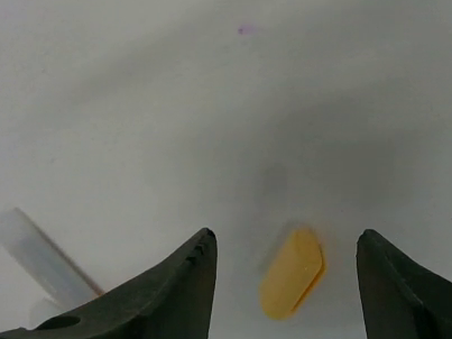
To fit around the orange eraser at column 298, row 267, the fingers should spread 0.02 m.
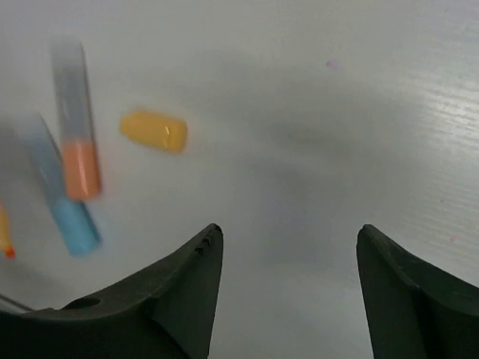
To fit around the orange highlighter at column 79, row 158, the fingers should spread 0.02 m.
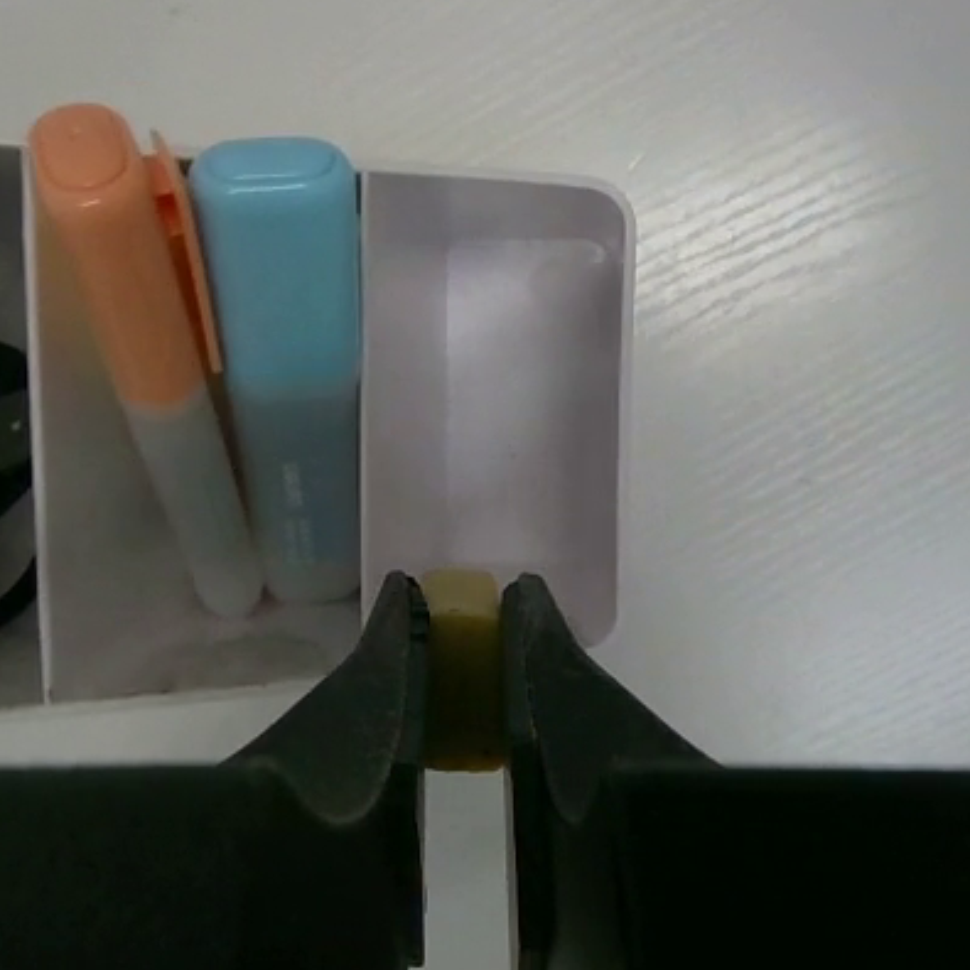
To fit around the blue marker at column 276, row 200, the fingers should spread 0.02 m.
